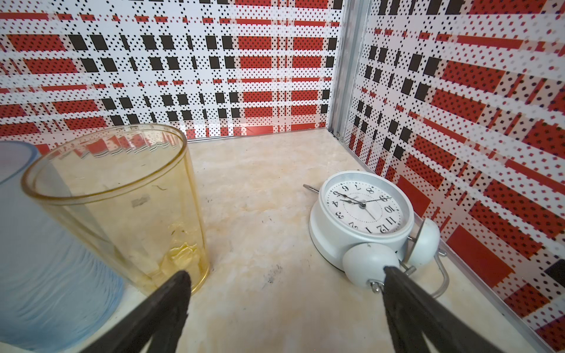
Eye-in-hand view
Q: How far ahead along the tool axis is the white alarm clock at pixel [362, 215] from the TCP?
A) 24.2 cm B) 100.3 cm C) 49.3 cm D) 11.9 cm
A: D)
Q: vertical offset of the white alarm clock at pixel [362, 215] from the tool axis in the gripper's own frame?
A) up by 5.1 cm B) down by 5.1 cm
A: B)
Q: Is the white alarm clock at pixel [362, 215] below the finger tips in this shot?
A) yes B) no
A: B)
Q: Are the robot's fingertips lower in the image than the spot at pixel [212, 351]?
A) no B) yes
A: A)
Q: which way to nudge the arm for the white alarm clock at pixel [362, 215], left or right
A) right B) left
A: A)
